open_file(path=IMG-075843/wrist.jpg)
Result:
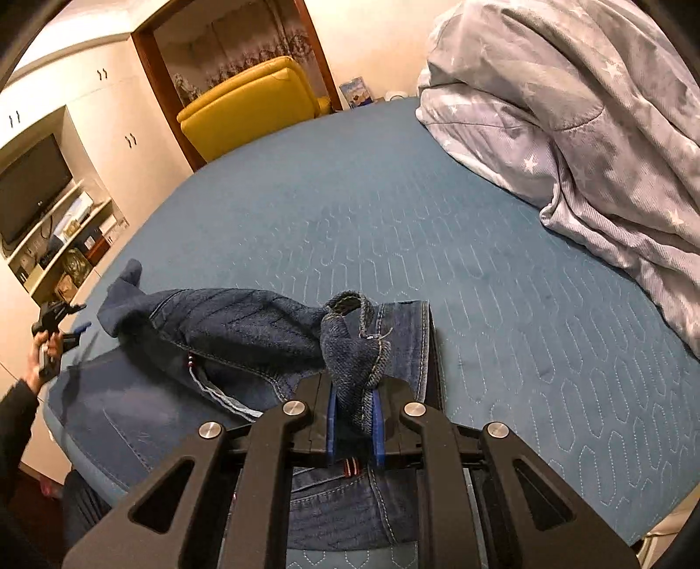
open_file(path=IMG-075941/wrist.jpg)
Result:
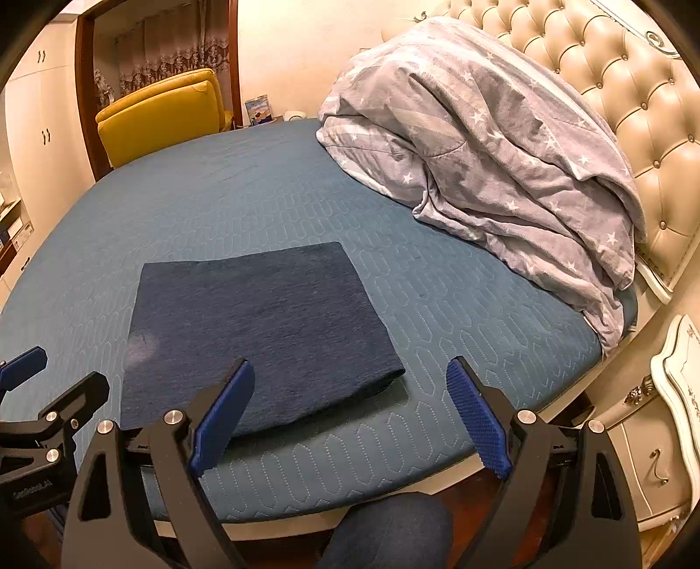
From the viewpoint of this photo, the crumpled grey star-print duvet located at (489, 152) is 15.3 inches away.
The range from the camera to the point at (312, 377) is 9.7 inches.
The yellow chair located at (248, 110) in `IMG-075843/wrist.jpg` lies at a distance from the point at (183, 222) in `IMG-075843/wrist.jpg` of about 38.0 inches.
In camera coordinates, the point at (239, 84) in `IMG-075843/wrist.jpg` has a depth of 42.7 inches.
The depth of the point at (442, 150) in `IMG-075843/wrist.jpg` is 21.0 inches.
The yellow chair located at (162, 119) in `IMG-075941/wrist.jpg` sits 40.6 inches from the camera.
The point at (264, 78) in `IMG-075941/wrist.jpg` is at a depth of 59.1 inches.
